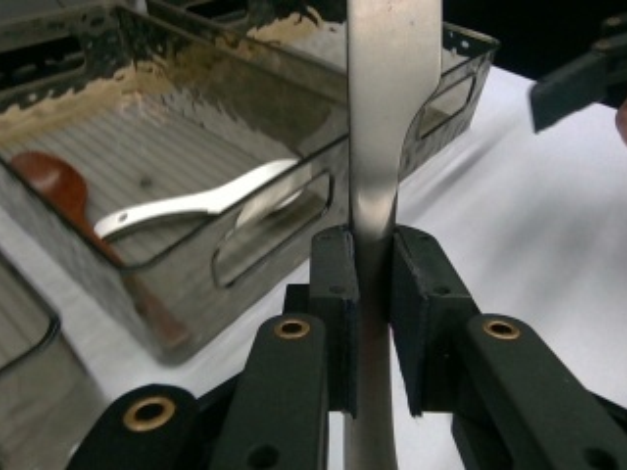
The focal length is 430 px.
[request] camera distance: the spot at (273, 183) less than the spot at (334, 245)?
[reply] no
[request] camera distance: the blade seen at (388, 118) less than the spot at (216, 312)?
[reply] yes
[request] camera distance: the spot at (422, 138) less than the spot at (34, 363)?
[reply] no
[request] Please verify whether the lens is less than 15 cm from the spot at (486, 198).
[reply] no
